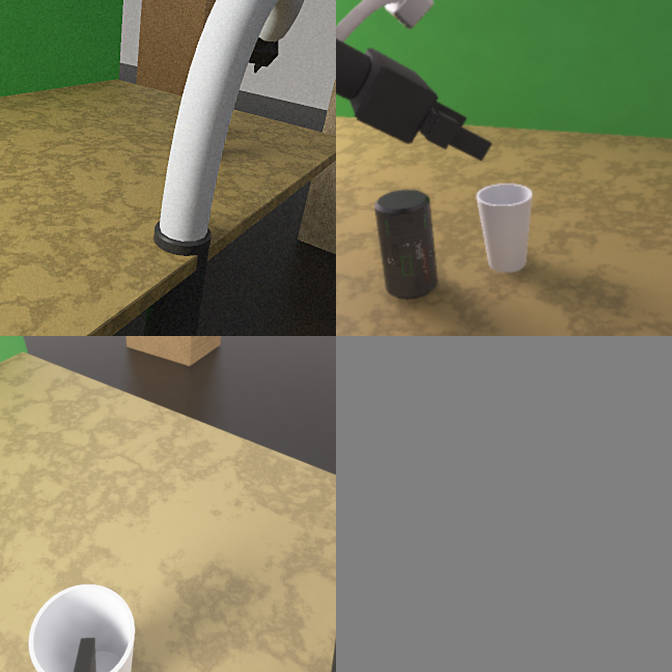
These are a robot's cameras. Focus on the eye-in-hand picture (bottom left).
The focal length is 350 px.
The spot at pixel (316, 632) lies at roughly 34.5 centimeters from the camera.
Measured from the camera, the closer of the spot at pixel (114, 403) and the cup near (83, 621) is the cup near (83, 621).
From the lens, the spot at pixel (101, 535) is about 41.9 centimeters away.
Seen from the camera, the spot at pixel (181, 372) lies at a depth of 241.7 centimeters.
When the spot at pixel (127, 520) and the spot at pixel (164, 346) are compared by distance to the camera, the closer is the spot at pixel (127, 520).
